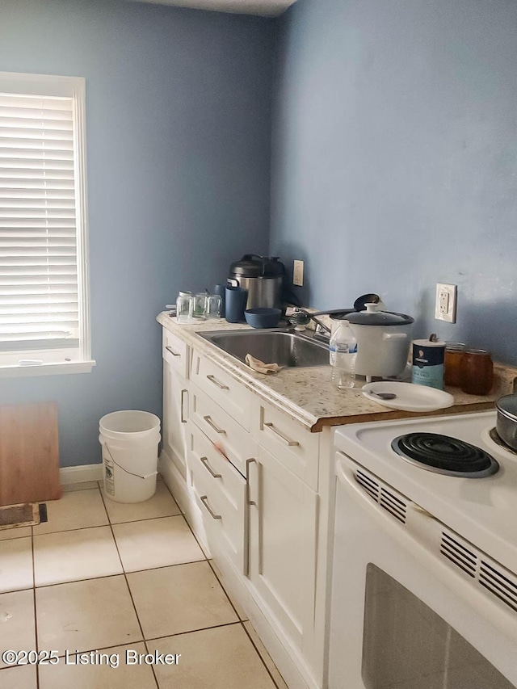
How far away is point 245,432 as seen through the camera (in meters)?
2.17

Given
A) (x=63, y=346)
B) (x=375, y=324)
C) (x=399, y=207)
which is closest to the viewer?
(x=375, y=324)

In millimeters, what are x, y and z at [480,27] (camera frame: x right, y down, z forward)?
(645, -921, 1888)

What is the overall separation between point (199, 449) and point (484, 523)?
1803 millimetres

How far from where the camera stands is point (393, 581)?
1.31 meters

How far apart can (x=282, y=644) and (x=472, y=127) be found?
5.44 feet

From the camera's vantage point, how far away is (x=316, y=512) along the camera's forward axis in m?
1.71

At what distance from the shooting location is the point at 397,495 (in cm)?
128

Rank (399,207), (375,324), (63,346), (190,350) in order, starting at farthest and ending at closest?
(63,346) → (190,350) → (399,207) → (375,324)

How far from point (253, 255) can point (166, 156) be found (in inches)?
26.2

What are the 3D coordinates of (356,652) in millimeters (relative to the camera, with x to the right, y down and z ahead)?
(225, 707, 1490)

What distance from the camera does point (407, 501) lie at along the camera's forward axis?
124cm

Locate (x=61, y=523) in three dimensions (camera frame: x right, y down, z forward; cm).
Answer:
(-90, 82, 297)

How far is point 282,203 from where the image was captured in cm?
336

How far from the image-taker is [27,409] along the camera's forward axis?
318 cm

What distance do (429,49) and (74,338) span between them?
7.01 ft

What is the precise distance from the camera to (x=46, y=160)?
3.13 meters

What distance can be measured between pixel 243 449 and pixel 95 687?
0.84 meters

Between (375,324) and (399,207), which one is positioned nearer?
(375,324)

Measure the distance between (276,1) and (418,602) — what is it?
2815 millimetres

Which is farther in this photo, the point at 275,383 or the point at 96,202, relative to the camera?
the point at 96,202

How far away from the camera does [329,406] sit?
174 centimetres
